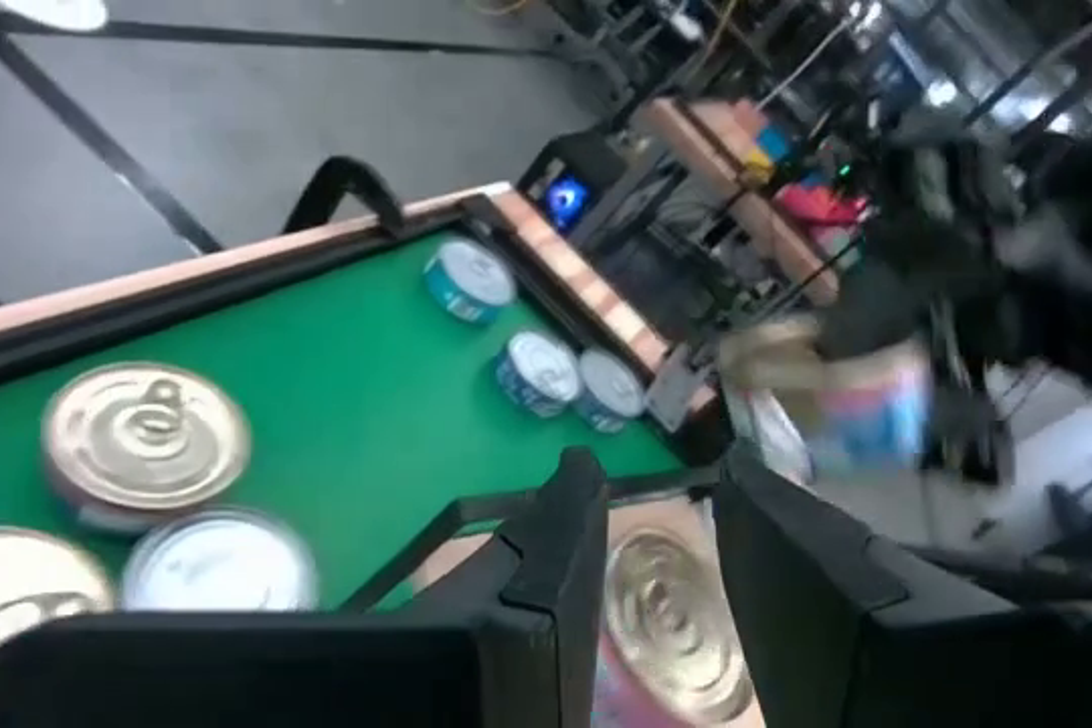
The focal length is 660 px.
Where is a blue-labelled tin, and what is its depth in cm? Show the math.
Pixel: (466, 274)
Edge pixels: (439, 250), (498, 309)
Size in pixels = √((498 − 439)² + (309 − 250)²) = 83 px
Physical size ≈ 7.8 cm
Depth = focal length × physical size / size in pixels = 660 × 7.8 / 83 = 62.0 cm
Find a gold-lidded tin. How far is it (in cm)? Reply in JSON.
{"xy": [27, 579], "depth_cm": 26.1}
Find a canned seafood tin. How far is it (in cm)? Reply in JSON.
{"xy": [142, 427], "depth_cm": 33.1}
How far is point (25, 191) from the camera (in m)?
1.359
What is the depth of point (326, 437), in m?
0.451
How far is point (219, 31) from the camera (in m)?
2.188
